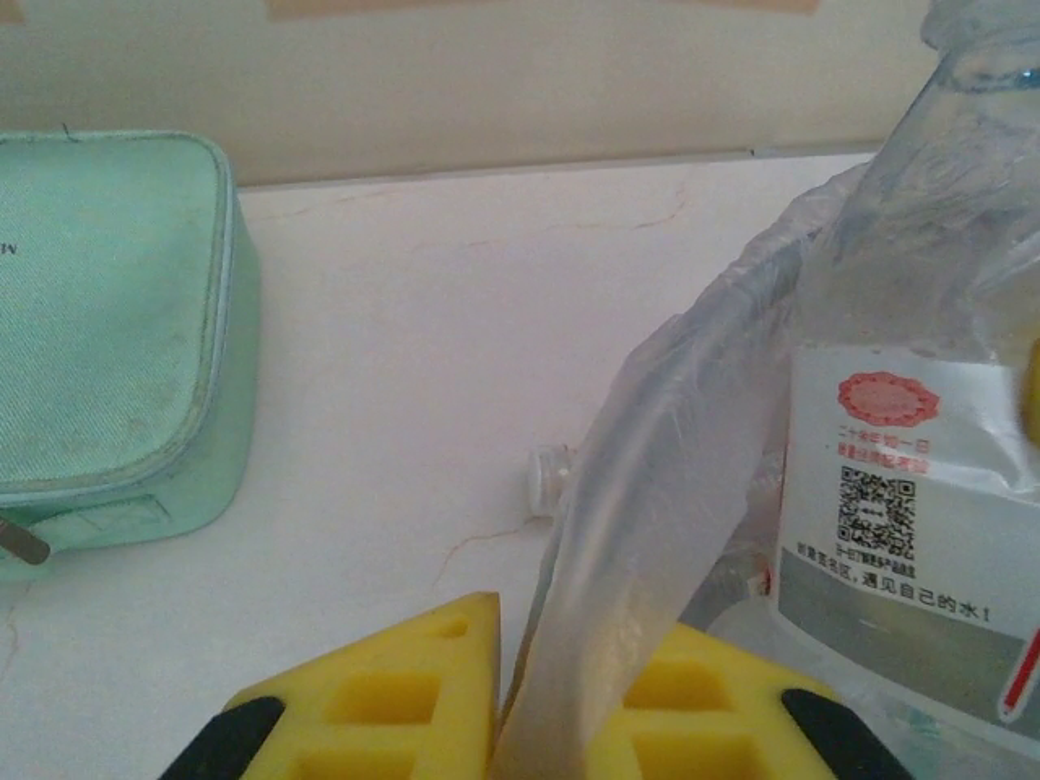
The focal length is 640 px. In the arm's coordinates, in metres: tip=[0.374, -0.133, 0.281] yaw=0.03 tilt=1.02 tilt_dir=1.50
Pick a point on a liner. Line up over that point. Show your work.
Liner: pixel (642, 488)
Spot straight below the gripper: (531, 626)
Offset right in the image ≈ 0.010 m
Offset up in the image ≈ 0.011 m
Image right, in the arm's axes = (cos(yaw), sin(yaw)) = (cos(0.03), sin(0.03)) = (1.000, 0.030)
Image up, in the arm's axes = (-sin(yaw), cos(yaw)) = (-0.030, 1.000)
Move = offset right × image right + offset up × image up = 0.010 × (1.000, 0.030) + 0.011 × (-0.030, 1.000) = (0.010, 0.011) m
New position = tip + move = (0.374, -0.133) + (0.010, 0.011) = (0.384, -0.122) m
Length of the move = √(0.010² + 0.011²) = 0.015 m
Lined up already (within 0.02 m)? 0.015 < 0.02, so yes
